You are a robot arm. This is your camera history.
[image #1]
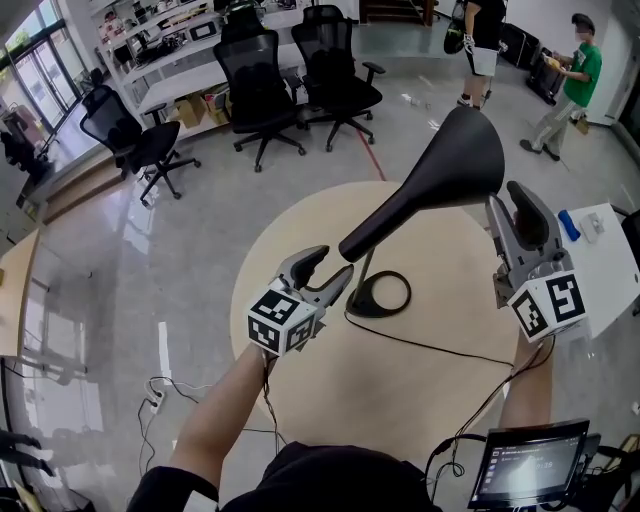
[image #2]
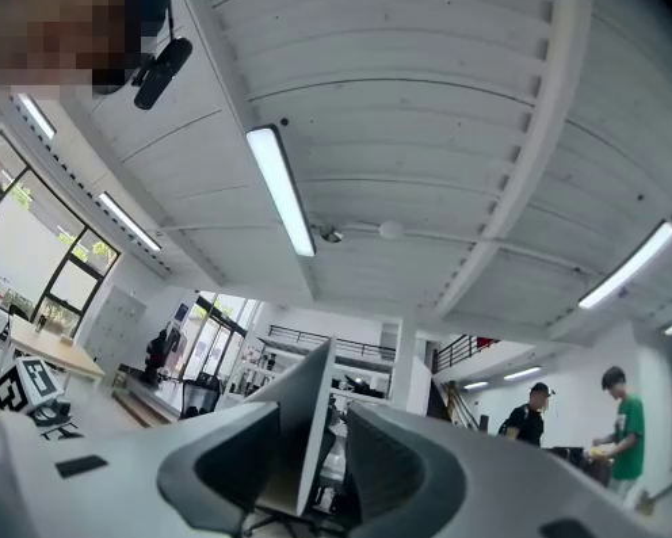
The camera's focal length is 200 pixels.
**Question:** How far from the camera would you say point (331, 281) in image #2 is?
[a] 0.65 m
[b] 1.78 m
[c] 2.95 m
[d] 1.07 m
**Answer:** [c]

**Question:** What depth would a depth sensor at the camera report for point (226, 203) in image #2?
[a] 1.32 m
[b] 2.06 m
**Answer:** [b]

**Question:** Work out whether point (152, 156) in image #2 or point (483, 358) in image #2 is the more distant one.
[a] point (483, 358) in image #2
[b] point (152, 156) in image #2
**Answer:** [a]

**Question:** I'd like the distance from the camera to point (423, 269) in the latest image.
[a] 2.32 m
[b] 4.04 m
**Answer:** [a]

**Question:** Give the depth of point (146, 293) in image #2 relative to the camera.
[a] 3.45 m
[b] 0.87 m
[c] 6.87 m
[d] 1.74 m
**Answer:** [a]

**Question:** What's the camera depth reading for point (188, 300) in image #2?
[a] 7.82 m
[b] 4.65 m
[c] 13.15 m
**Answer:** [b]

